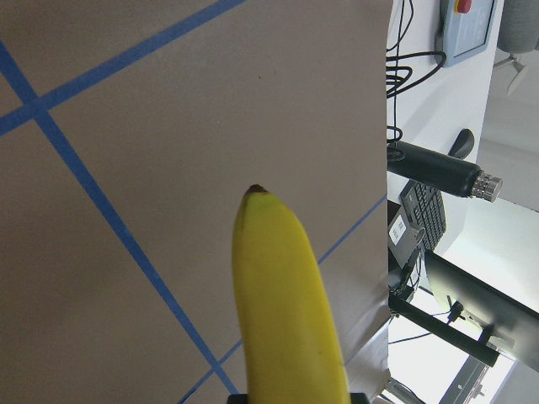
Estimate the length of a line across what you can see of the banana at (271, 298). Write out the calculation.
Real size ≈ 3.5 cm
Edge pixels: (235, 303), (324, 291)
Size in pixels = √((324 - 235)² + (303 - 291)²) = 90 px
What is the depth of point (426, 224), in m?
1.162
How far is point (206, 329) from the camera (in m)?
0.472
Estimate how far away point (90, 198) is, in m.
0.305
